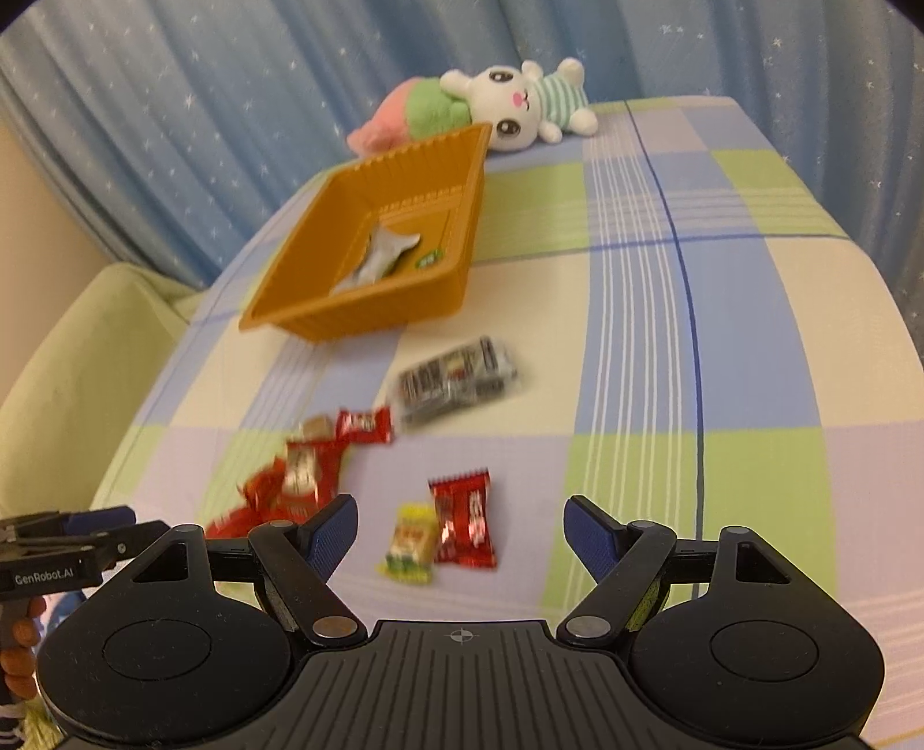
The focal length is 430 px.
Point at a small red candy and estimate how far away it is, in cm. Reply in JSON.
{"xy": [460, 498], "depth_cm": 22.5}
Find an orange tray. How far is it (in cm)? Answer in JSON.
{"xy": [425, 188], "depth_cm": 47.0}
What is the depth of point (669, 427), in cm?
21.7
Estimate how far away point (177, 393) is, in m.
0.46
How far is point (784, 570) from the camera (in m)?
0.06
